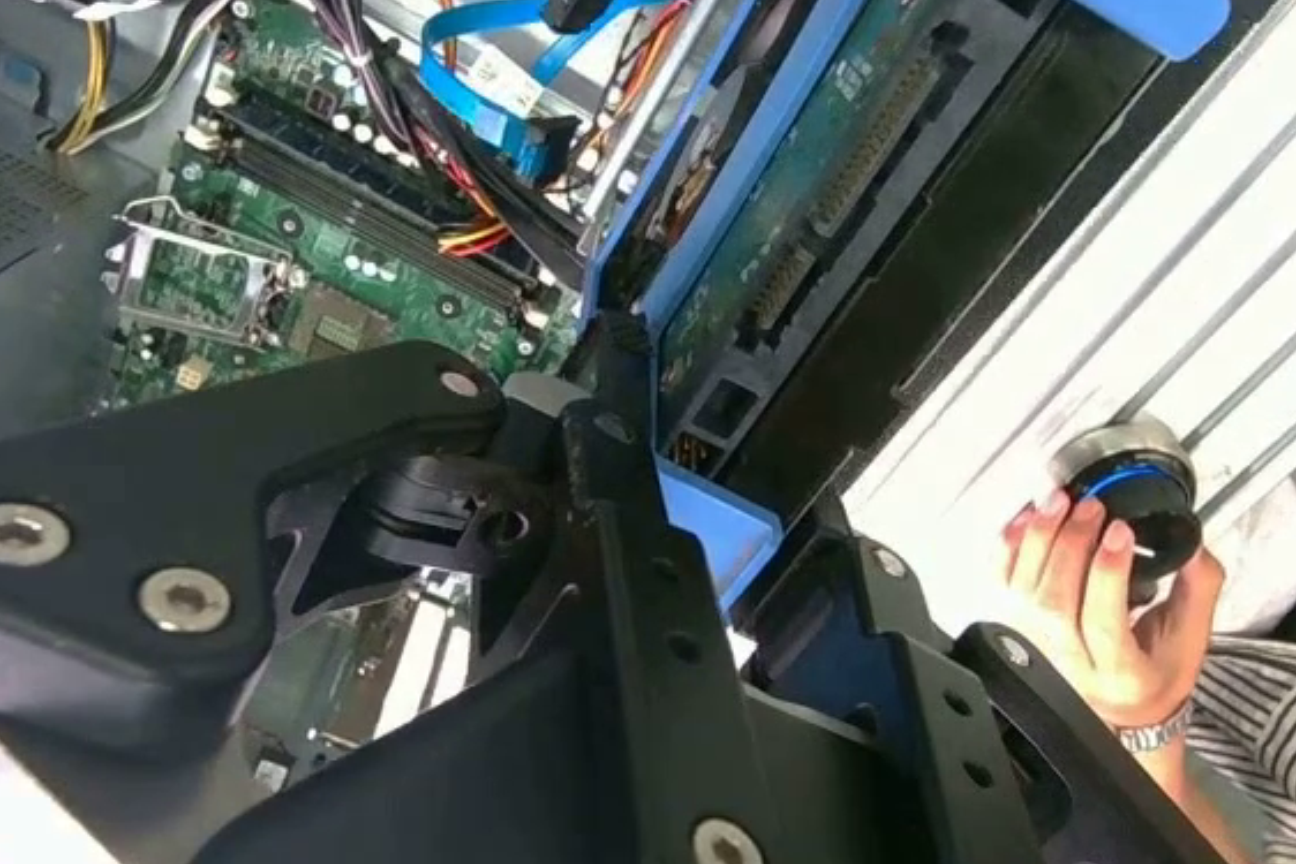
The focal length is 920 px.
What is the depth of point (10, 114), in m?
0.371
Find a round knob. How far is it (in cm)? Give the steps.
Position in the image: (1135, 508)
Edge pixels: (1097, 429), (1182, 563)
Apparent span = sqrt((1182 - 1097)**2 + (563 - 429)**2) = 159 px
Physical span ~ 7.4 cm
Distance = focal length * physical span / apparent span = 920 * 7.4 / 159 = 42.8 cm
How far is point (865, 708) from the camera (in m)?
0.098
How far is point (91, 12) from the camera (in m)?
0.271
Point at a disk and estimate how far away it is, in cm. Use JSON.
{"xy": [826, 169], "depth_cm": 11.4}
